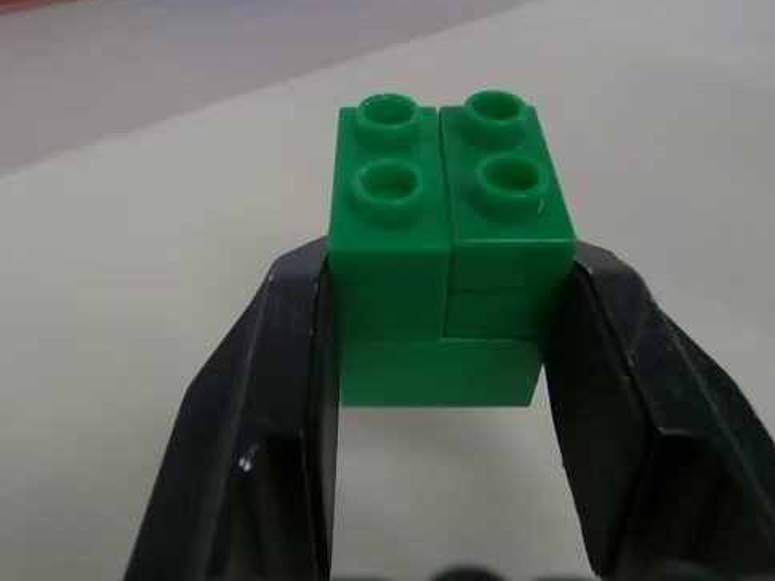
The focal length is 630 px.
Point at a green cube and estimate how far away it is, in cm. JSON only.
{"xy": [442, 247], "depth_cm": 8.0}
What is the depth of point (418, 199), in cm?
8.2
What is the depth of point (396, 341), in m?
0.090
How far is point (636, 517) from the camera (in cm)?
6.7
